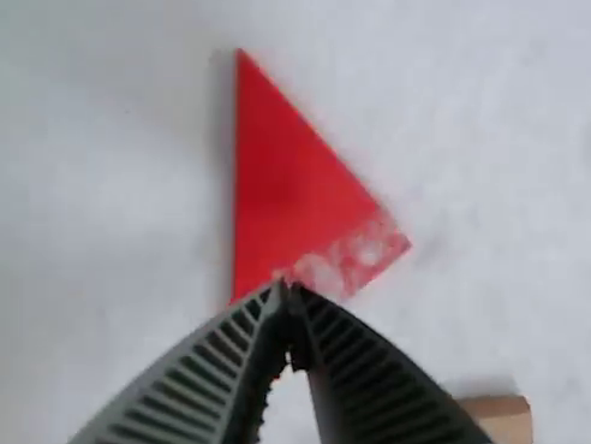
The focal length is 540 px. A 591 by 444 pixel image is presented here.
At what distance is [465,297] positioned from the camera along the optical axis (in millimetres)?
170

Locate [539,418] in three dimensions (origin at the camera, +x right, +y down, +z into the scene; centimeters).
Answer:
(8.3, 6.7, 18.5)

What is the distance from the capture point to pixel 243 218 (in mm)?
157

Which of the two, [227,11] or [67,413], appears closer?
[227,11]

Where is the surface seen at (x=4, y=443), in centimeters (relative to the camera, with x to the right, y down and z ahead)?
(-9.2, 7.0, 17.9)

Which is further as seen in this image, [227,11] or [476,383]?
[476,383]

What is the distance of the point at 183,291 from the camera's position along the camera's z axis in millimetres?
165

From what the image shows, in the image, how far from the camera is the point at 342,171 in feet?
0.505

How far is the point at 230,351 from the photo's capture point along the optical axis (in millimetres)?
102

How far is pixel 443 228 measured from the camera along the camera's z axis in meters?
0.162

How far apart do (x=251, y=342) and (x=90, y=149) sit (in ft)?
0.257

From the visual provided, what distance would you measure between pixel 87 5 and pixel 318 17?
5.9 centimetres

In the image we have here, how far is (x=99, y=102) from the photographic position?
0.146m

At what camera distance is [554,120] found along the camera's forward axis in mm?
154

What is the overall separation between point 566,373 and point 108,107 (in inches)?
6.53

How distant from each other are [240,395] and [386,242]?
0.080 m

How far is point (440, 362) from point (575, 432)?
58 mm

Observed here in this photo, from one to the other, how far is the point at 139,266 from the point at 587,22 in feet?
0.475

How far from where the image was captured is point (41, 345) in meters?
0.168

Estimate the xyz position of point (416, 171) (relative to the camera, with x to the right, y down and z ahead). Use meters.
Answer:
(0.035, -0.015, 0.157)

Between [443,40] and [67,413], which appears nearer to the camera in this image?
[443,40]
